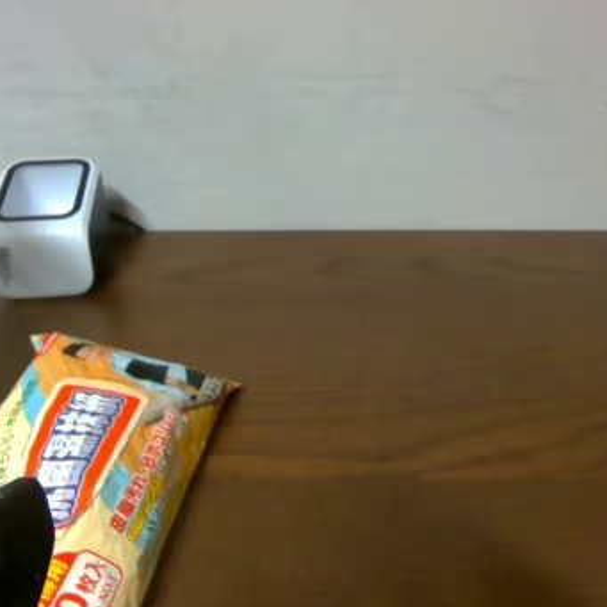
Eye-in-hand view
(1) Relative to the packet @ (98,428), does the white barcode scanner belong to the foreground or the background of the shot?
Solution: the background
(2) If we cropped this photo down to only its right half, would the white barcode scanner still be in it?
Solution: no
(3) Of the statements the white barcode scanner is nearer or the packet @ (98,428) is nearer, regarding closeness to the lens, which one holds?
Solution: the packet is nearer
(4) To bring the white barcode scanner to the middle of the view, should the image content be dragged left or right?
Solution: right
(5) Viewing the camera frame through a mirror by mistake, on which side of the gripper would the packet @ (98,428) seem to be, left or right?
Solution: right
